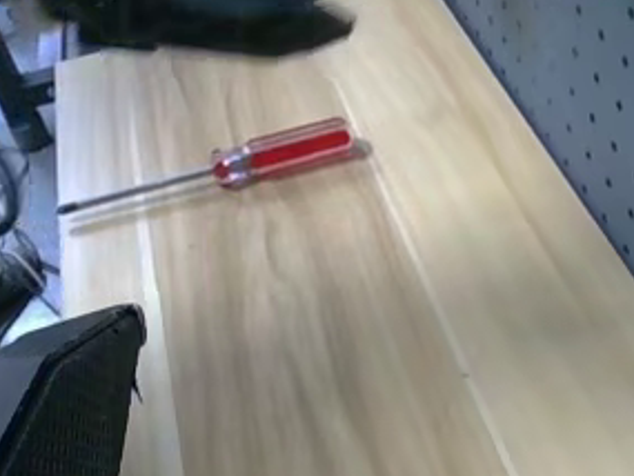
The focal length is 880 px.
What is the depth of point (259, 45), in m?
0.293
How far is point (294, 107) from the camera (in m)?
0.563
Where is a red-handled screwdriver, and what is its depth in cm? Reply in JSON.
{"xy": [321, 143], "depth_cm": 51.7}
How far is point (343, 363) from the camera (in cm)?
41.6
